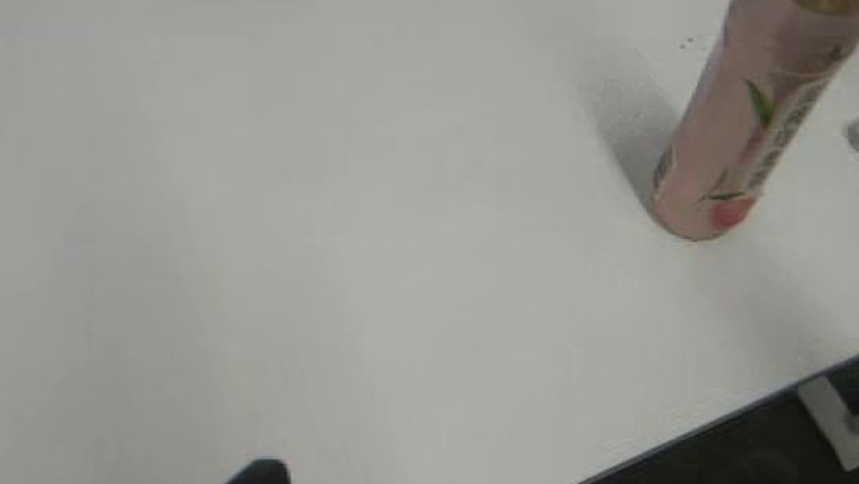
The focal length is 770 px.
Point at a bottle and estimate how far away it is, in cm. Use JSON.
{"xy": [798, 14], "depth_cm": 34.3}
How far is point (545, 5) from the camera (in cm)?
55.6
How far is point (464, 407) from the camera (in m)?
0.398
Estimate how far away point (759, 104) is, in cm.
38.1
